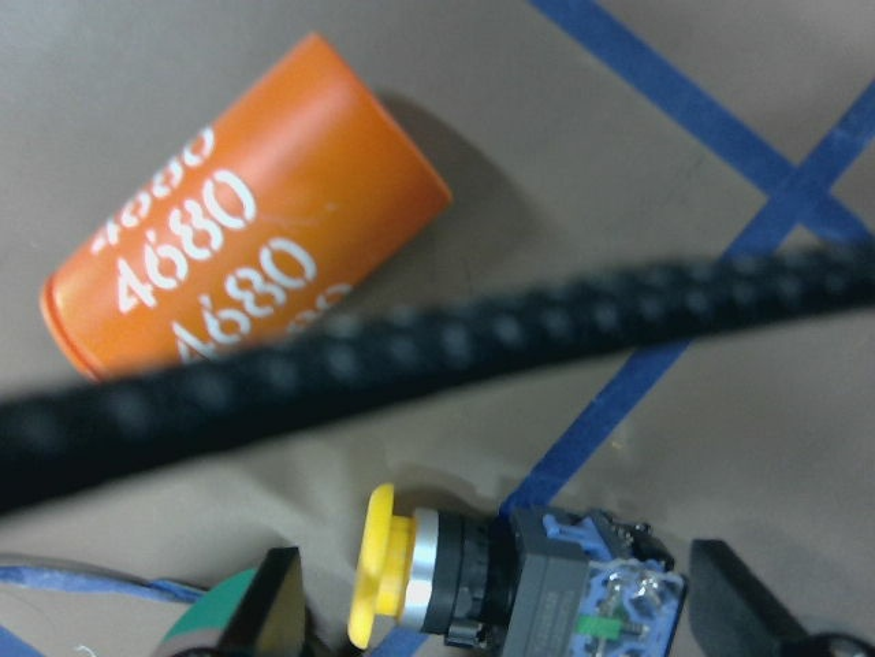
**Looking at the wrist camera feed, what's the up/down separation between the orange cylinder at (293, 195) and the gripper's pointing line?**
up by 8.7 cm

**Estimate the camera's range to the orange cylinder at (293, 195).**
approx. 12.0 cm

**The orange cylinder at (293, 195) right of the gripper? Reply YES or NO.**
NO

